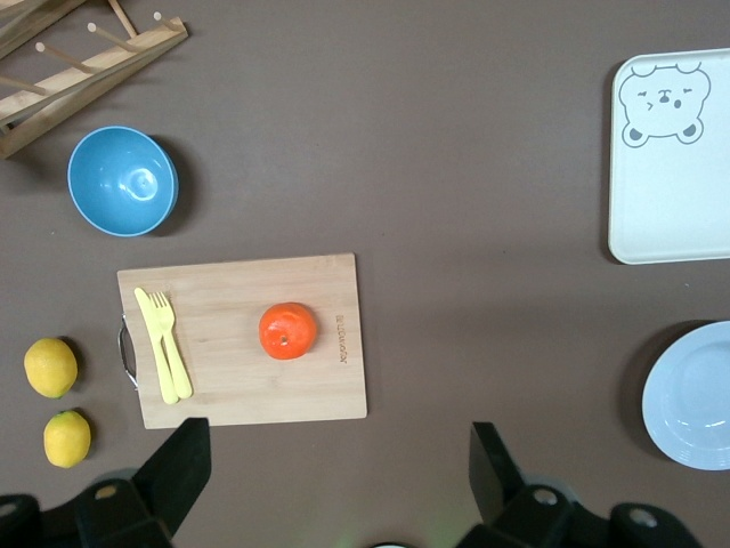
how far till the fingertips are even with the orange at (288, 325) About 15.4 inches.
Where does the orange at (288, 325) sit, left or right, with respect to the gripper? Left.
